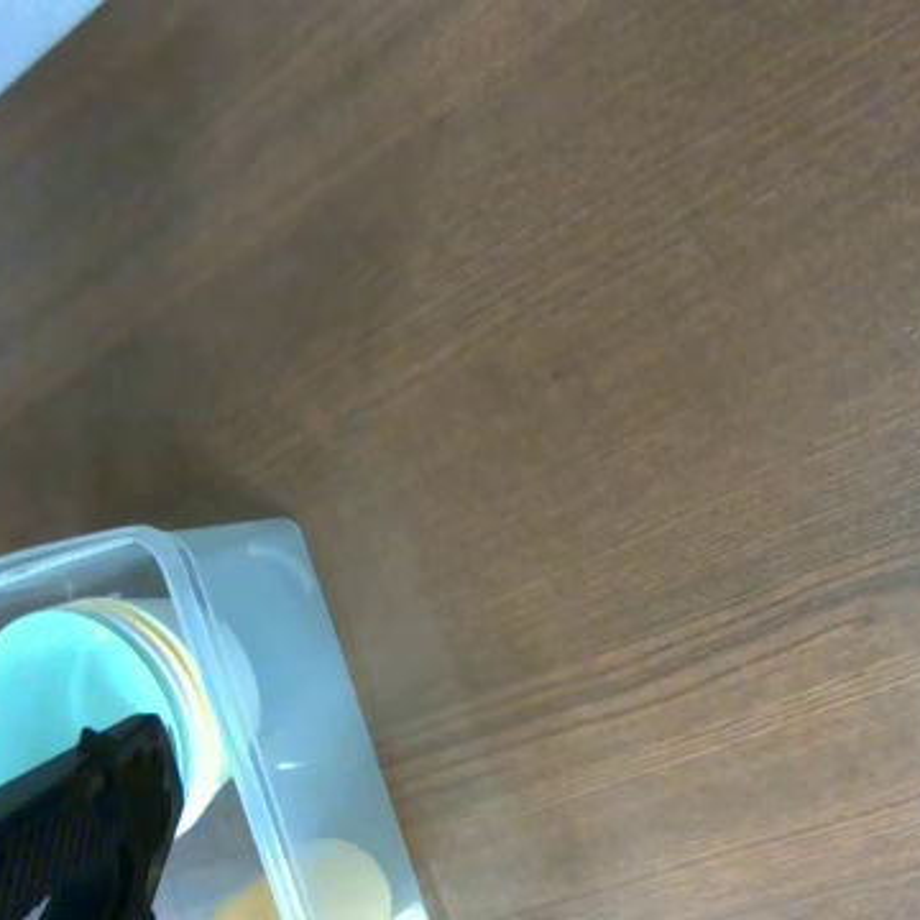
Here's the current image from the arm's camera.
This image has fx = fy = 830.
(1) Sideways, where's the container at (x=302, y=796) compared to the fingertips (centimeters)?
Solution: left 11.2
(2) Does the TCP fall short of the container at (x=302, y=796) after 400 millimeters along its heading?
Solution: No.
